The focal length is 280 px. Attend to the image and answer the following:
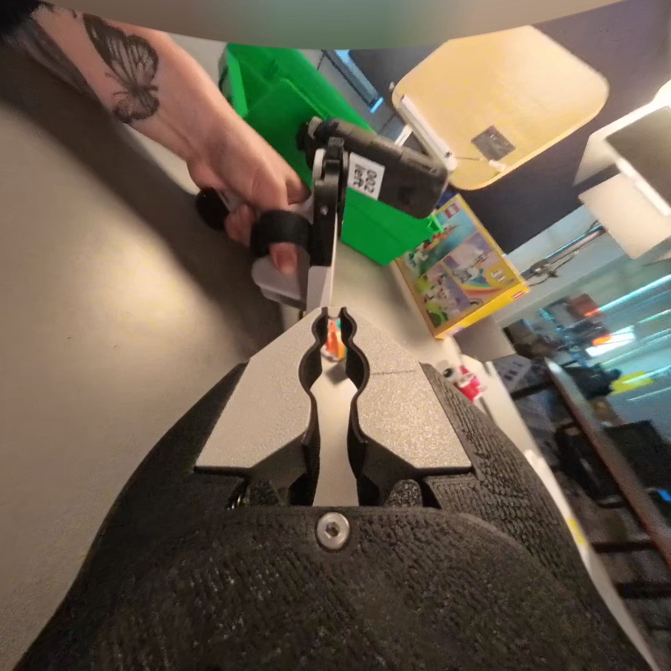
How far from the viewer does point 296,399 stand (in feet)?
0.270

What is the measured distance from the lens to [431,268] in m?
0.473

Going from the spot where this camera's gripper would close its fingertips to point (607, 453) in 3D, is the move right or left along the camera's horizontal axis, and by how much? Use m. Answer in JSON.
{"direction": "right", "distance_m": 1.600}

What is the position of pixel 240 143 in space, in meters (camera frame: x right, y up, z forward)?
(-0.064, 0.130, 0.191)

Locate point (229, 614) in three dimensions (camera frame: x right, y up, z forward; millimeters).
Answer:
(-15, -41, 41)

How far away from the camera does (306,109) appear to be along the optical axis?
0.809 feet

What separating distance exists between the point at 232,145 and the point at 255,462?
0.685 ft

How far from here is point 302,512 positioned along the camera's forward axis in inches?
2.07

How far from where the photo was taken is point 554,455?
237.6cm

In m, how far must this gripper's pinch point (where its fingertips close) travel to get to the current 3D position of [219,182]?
0.149

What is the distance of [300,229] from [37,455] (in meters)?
0.169

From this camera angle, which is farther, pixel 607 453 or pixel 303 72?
pixel 607 453

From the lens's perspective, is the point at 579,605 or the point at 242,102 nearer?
the point at 579,605

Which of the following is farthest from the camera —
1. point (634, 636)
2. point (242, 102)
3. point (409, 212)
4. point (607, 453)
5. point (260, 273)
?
point (607, 453)

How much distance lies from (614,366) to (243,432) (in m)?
6.593

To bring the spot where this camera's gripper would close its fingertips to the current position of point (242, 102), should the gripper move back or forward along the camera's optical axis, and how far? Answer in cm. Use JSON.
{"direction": "forward", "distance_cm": 12.5}

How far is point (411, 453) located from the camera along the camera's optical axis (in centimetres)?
6.7

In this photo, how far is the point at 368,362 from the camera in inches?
3.78

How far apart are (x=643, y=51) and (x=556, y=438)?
241.3cm

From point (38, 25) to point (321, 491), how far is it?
33.6 cm

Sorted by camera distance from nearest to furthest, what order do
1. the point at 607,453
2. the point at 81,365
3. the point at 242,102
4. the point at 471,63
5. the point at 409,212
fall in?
the point at 81,365 → the point at 409,212 → the point at 242,102 → the point at 471,63 → the point at 607,453

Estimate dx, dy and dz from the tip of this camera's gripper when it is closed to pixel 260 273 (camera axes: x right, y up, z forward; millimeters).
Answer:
(-54, 32, 51)

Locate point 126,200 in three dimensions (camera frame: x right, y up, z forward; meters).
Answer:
(-0.140, 0.090, 0.188)

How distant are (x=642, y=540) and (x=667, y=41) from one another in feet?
8.287

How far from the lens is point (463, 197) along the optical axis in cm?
170.6

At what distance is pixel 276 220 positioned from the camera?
18.8 cm
